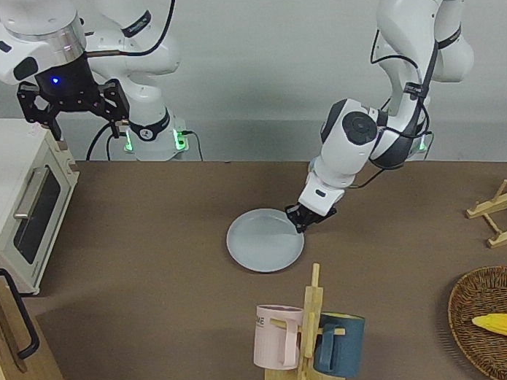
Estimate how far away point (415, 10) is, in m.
0.806
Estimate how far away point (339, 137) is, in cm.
81.2
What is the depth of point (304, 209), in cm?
99.7
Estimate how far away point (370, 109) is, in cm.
89.5
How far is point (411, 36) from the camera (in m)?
0.827
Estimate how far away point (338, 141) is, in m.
0.813
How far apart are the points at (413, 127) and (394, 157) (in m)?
0.069
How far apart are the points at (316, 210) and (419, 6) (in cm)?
41.2
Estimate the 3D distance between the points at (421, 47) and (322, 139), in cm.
24.7
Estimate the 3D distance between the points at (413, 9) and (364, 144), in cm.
25.9
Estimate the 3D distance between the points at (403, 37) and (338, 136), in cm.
22.7
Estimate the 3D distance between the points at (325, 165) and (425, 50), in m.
0.282
